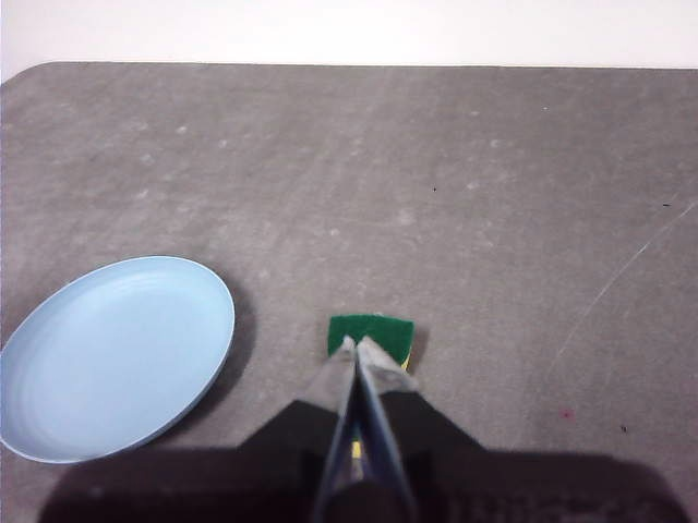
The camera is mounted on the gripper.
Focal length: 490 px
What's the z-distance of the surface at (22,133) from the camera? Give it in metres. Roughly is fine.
0.73 m.
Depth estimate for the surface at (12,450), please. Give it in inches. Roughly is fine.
14 in.
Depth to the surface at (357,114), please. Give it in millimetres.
662 mm.
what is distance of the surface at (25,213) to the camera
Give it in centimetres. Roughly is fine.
59 cm.
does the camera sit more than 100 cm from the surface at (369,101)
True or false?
False.
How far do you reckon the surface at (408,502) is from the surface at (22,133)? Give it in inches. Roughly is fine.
34 in.
